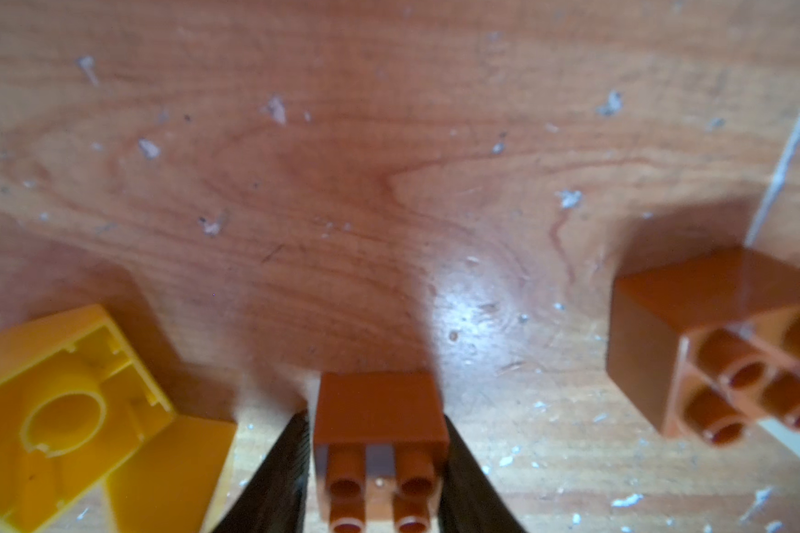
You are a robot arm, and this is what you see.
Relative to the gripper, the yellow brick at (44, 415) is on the left.
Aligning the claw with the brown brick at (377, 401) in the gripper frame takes 0.3 centimetres to the right and 2.0 centimetres up.
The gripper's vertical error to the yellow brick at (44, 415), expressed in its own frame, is 3.1 centimetres up.
